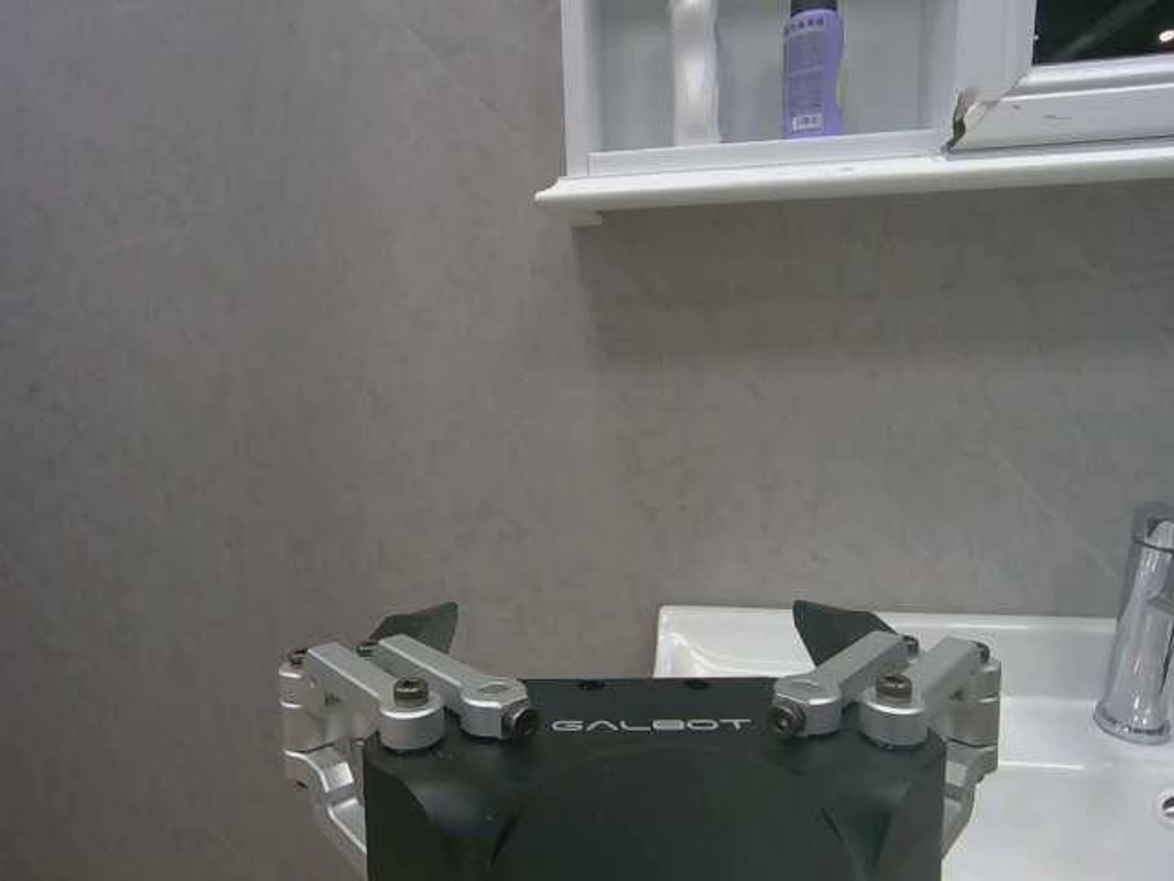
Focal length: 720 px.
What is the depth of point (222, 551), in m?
0.79
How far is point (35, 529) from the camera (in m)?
0.82
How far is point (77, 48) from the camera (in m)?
0.71
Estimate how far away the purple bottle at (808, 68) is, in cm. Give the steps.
Actual size ≈ 3.9 cm
Edges: (786, 68), (839, 68)
Size in the image = 839 - 786 = 53 px
Depth = focal length * actual size / size in the image = 720 * 3.9 / 53 = 53.0 cm
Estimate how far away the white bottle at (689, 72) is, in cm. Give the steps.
Actual size ≈ 3.4 cm
Edges: (674, 72), (718, 72)
Size in the image = 718 - 674 = 44 px
Depth = focal length * actual size / size in the image = 720 * 3.4 / 44 = 55.6 cm
